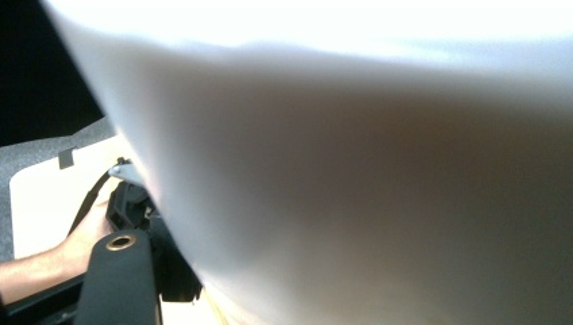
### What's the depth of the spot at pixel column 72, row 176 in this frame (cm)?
47 centimetres.

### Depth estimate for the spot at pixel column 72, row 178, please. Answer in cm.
46 centimetres.

